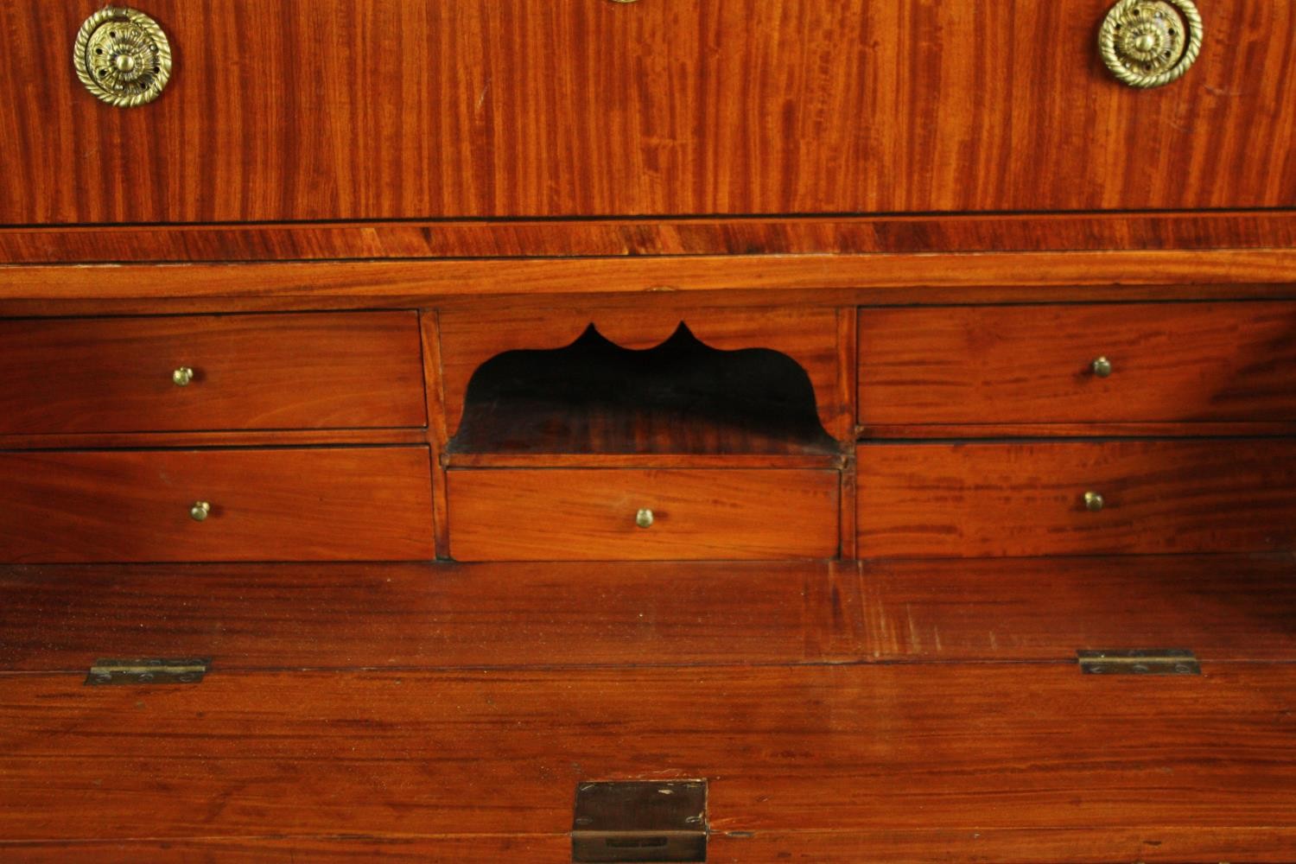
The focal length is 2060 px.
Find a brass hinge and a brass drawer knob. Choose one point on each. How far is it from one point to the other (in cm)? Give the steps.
Brass hinge: at (148, 671), depth ≈ 118.1 cm
Brass drawer knob: at (122, 57), depth ≈ 107.6 cm
Gap across the image ≈ 33.3 cm
Depth gap = 118.1 − 107.6 = 10.5 cm
Total distance = √(gap across the image² + depth gap²) = √(33.3² + 10.5²) = 34.9 cm
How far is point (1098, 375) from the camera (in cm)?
124.4
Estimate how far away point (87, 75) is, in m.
1.082
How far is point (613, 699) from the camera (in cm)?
114.9
